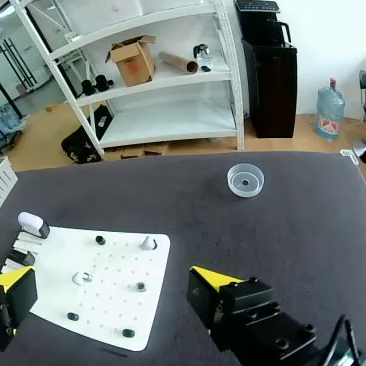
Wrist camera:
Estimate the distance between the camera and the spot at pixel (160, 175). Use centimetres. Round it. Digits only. 38
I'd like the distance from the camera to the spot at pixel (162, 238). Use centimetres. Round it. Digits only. 29
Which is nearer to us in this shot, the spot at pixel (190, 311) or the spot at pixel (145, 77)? spot at pixel (190, 311)
